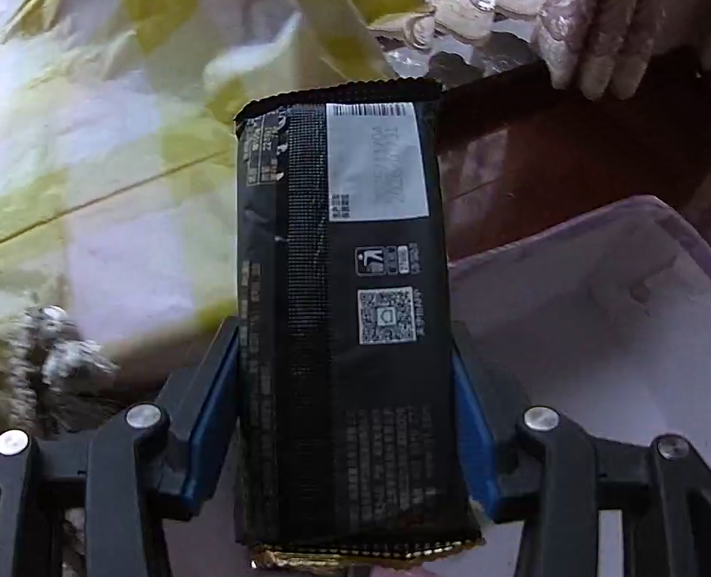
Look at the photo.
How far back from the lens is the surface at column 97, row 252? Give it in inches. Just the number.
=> 7.5
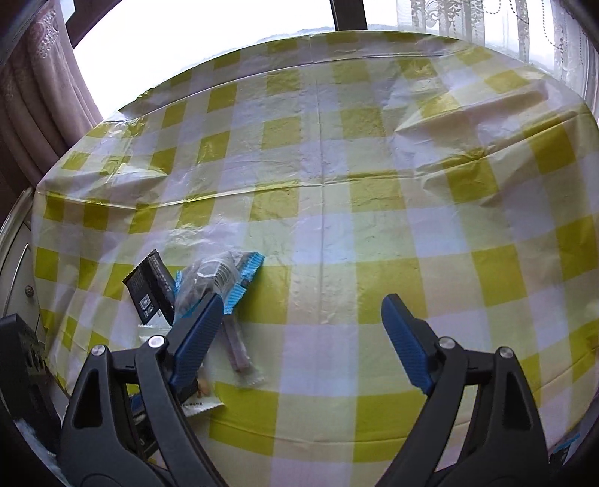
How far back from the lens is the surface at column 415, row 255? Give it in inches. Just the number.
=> 7.3
